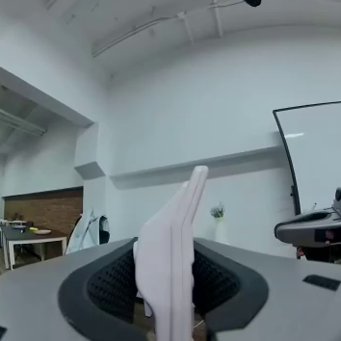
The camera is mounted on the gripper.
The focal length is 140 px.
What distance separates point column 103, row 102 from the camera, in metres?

1.784 m

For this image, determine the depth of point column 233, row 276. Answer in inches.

2.2 in

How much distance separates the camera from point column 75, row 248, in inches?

39.0 in

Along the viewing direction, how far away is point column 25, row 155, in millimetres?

2934 mm

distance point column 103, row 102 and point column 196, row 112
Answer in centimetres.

132.2 cm

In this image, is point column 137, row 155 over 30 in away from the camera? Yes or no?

Yes

